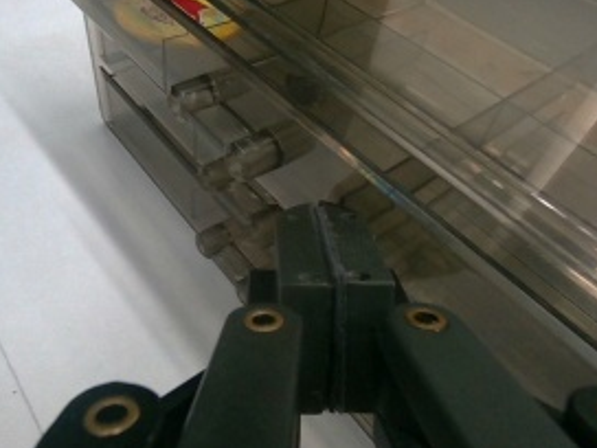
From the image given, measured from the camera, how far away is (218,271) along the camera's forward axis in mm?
189

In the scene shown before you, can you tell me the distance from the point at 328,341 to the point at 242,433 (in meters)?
0.03

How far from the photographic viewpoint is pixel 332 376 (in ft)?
0.26

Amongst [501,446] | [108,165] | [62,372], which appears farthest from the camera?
[108,165]

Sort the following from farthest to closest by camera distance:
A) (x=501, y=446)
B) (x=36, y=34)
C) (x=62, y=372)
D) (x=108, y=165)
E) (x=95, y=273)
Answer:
1. (x=36, y=34)
2. (x=108, y=165)
3. (x=95, y=273)
4. (x=62, y=372)
5. (x=501, y=446)

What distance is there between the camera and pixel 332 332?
0.262 ft

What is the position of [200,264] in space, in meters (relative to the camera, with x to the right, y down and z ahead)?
(-0.039, 0.016, 0.190)

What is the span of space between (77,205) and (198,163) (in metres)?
0.07

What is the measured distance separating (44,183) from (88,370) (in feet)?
0.30

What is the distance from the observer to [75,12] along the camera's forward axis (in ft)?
0.96

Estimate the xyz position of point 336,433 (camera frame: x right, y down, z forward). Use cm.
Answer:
(1.2, 6.8, 15.6)

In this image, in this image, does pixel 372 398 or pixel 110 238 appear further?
pixel 110 238

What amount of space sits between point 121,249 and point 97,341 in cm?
4.0

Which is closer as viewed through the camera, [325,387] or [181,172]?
[325,387]

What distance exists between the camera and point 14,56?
257 mm

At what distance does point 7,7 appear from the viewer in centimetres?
28.6

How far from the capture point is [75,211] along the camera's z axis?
0.646 ft

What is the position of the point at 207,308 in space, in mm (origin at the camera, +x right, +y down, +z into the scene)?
(-34, 32, 178)

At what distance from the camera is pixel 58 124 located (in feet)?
0.75

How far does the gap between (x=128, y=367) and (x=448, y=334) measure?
4.90 inches

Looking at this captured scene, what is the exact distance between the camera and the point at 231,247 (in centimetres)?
17.3

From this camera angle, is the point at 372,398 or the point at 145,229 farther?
the point at 145,229
